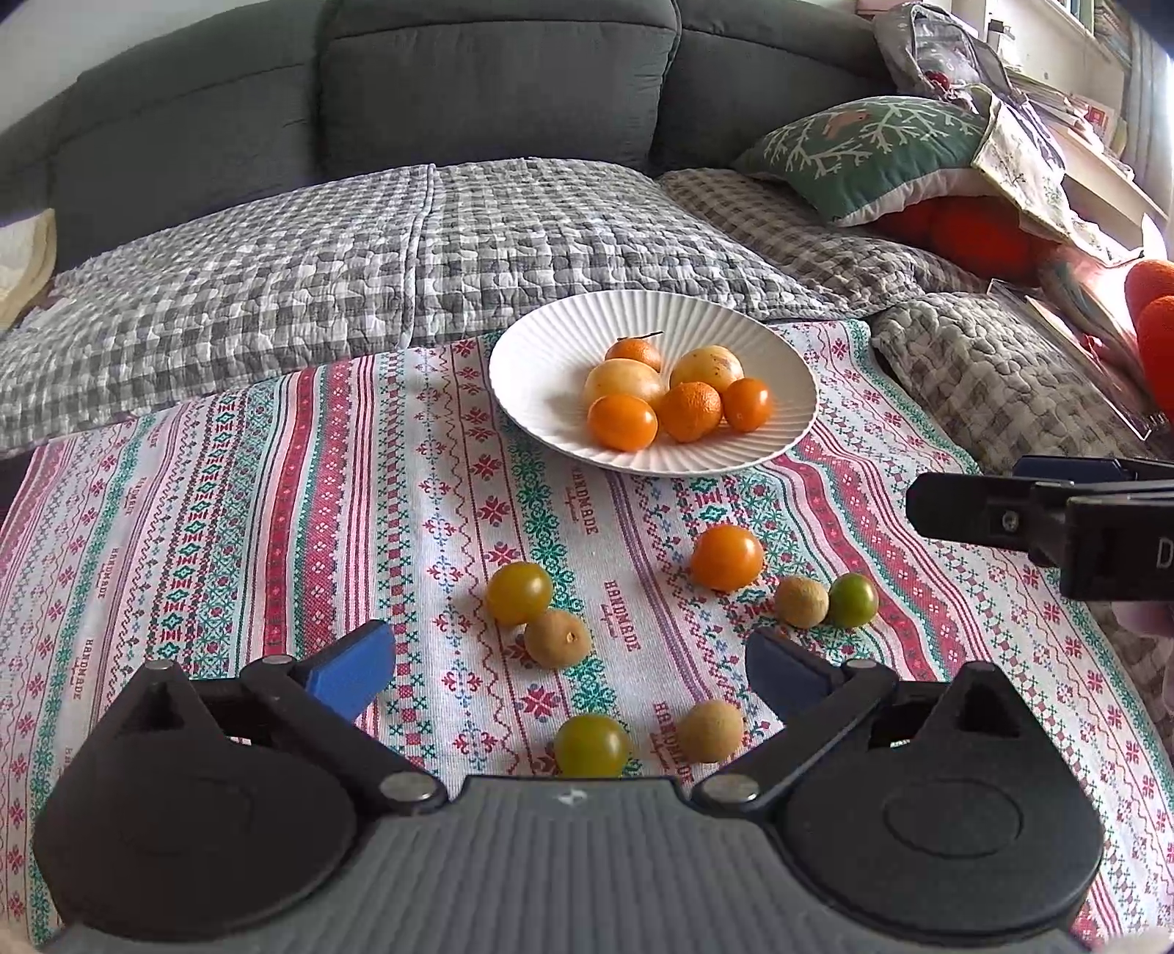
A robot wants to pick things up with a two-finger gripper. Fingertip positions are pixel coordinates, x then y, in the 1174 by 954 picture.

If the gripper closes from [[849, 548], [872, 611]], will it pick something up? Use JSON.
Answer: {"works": false, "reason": "finger_hits_object"}

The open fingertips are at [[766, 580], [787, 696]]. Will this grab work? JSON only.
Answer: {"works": false, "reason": "slips"}

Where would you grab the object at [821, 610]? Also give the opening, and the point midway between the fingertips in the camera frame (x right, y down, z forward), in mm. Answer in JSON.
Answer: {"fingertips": [[825, 558], [830, 662]], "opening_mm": 64, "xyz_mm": [130, 53, 251]}

